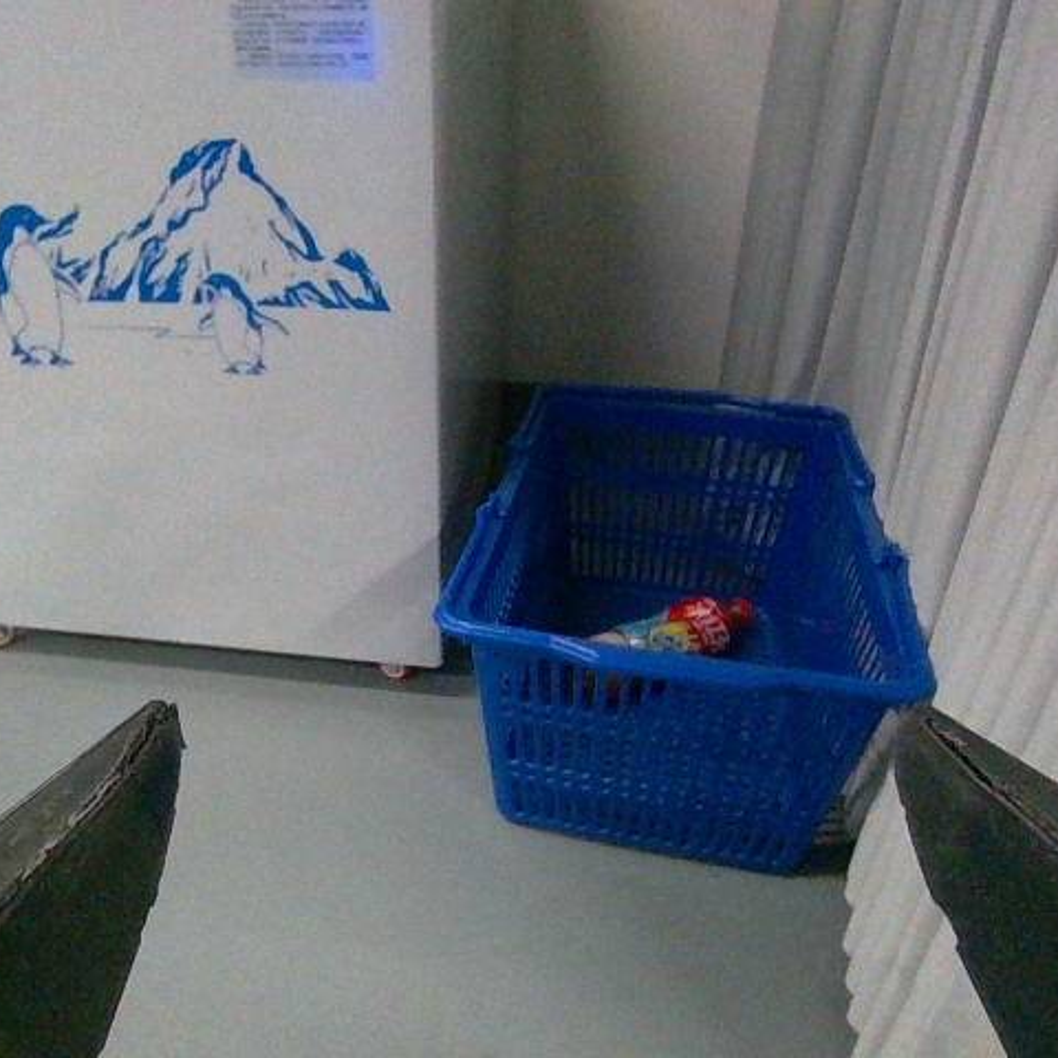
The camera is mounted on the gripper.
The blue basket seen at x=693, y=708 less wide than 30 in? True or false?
true
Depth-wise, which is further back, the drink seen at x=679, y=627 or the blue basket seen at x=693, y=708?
drink
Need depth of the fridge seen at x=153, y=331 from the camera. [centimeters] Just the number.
70.7
